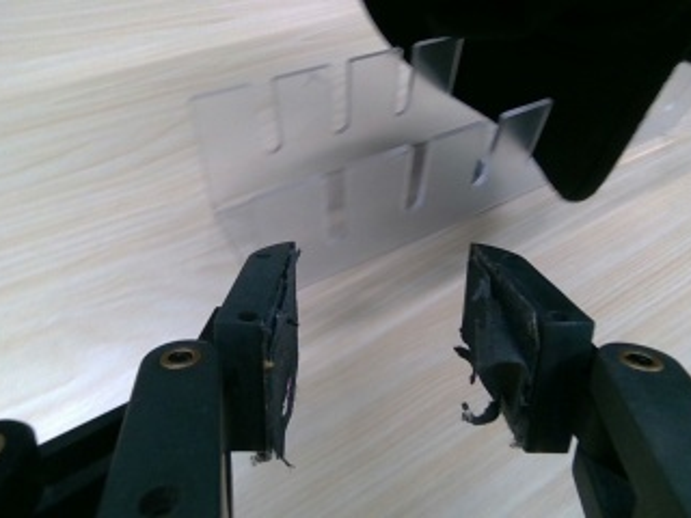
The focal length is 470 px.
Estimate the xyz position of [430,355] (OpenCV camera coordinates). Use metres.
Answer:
(0.038, 0.042, 0.206)

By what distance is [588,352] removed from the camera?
0.246ft

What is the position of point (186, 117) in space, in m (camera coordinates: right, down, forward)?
(-0.101, -0.090, 0.297)

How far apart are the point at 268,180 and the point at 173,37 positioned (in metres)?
0.19

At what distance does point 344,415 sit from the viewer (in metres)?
0.19

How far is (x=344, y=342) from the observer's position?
0.21m

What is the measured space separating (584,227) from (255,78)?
233mm

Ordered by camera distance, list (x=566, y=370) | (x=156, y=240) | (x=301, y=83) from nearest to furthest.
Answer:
(x=566, y=370), (x=301, y=83), (x=156, y=240)

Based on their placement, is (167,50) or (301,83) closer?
(301,83)

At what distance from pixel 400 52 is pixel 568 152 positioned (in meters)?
0.09

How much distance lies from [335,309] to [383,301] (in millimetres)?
23

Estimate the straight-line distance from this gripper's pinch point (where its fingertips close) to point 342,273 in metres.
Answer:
0.12

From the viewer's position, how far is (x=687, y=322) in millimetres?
226

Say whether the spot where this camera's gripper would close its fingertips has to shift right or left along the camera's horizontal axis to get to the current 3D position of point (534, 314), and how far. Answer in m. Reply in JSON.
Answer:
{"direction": "right", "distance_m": 0.022}

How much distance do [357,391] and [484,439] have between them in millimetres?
54

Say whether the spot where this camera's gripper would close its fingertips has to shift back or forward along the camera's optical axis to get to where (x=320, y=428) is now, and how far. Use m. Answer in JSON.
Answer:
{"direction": "forward", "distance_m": 0.070}

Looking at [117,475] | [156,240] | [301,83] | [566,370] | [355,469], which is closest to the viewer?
[117,475]

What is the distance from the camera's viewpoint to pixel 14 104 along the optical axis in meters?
0.29

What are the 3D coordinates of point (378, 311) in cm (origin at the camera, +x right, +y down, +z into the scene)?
(1.6, 2.5, 21.9)

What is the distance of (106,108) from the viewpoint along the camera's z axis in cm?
29.8

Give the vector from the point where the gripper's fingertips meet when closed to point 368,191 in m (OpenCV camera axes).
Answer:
(0.000, -0.035, 0.073)

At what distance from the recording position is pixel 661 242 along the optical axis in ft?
0.84

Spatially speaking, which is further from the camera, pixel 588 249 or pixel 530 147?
pixel 588 249

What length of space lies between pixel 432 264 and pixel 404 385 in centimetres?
6.8

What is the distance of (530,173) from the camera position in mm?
252

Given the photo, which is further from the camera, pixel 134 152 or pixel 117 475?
pixel 134 152

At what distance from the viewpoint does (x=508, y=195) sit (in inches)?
10.21
